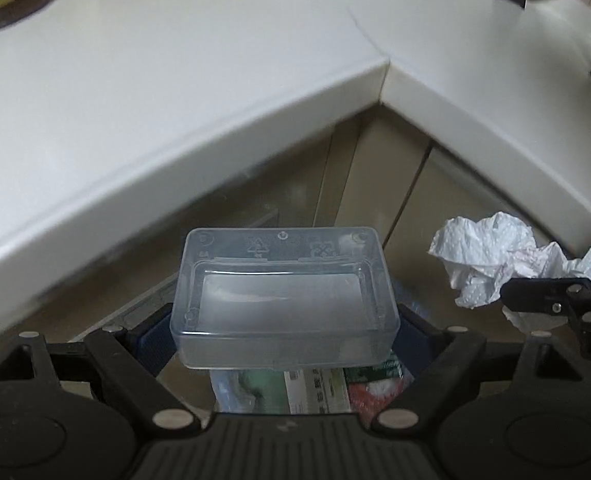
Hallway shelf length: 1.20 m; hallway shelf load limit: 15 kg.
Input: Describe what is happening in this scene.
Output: A black gripper is holding up an item in front of the camera, over an open space beside pale countertops. Something white is held at the right edge of the view, and some colourful packaging can be seen lower down, behind the gripper.
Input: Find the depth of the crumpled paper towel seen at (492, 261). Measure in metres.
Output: 0.172
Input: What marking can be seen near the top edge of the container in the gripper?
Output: A small triangle symbol
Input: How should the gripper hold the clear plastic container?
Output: Gently by its sides, without crushing it
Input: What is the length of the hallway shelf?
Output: The hallway shelf is 1.20 m long.
